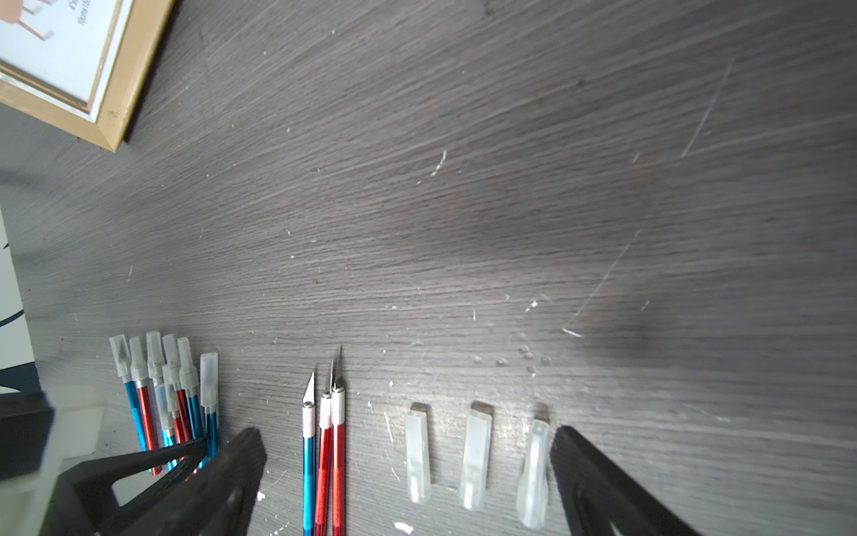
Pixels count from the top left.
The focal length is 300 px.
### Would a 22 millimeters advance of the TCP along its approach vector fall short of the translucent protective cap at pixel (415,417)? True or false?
True

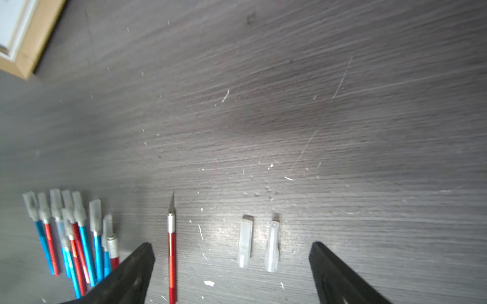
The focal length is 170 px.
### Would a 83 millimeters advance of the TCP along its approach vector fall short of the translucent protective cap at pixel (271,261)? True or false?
False

